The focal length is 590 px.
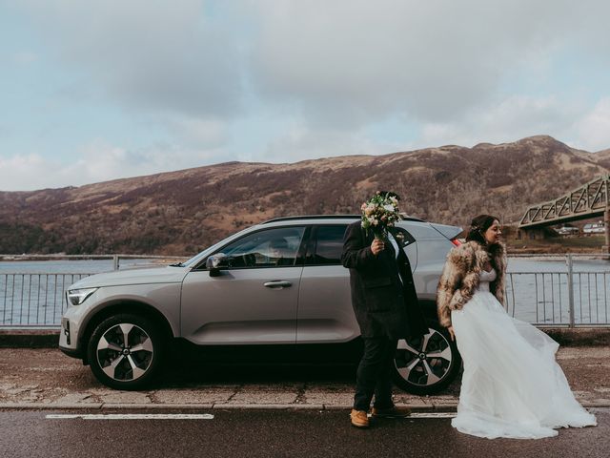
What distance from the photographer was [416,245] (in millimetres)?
5840

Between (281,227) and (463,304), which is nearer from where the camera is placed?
(463,304)

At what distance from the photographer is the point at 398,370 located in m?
5.65

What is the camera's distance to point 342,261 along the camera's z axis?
4.63m

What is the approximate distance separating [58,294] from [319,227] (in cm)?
3043

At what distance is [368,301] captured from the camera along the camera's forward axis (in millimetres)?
4656

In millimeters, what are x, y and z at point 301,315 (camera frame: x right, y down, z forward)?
(-32, 839, 5695)

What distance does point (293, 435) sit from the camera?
176 inches

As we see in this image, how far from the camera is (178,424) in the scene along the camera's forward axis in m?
4.77

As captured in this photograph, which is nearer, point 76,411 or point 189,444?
point 189,444

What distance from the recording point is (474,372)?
4820 millimetres

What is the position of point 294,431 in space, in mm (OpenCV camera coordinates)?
(-78, 1579, 4566)

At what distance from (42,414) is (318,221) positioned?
311cm

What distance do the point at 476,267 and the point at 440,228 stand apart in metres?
1.05

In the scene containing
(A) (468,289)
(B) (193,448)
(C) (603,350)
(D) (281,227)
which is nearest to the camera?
(B) (193,448)

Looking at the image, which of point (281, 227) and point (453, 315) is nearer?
point (453, 315)

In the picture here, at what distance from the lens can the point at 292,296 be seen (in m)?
5.71

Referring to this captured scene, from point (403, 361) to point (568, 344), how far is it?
3978mm

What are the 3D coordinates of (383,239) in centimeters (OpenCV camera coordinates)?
(60, 8, 447)

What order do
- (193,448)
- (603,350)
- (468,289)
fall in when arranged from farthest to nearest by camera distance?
(603,350)
(468,289)
(193,448)

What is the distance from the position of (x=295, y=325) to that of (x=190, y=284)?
1.13 metres

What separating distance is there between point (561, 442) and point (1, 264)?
2650 inches

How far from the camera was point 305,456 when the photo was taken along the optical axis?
3.99m
